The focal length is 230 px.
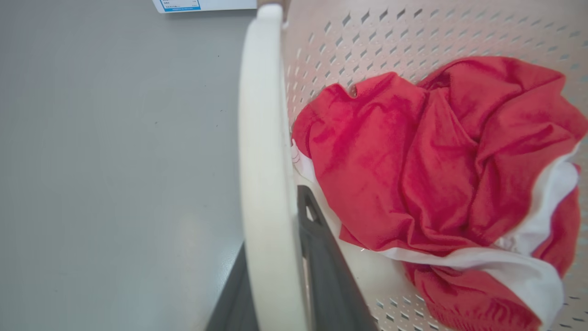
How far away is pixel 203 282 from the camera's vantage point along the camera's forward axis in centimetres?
33.6

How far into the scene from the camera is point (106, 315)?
0.304 metres

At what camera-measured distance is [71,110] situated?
35.5cm

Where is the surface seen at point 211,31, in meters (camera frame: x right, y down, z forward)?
(-0.156, -0.270, 0.420)

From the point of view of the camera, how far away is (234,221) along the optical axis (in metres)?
0.360

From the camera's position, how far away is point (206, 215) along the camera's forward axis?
35.5cm

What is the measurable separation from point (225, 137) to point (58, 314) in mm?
351

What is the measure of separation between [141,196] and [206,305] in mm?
193

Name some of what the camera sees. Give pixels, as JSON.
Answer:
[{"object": "laundry basket", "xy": [414, 37]}]

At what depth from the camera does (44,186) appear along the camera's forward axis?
323mm

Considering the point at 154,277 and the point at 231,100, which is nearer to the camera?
the point at 154,277

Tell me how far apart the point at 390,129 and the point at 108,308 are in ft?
1.409

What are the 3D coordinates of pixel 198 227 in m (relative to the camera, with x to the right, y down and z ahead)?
(-0.148, 0.081, 0.350)

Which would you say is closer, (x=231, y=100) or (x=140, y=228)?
(x=140, y=228)

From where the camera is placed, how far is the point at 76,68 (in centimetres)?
37.0

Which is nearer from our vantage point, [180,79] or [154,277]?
[154,277]

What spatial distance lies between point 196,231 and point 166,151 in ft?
0.461

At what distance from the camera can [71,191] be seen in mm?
330
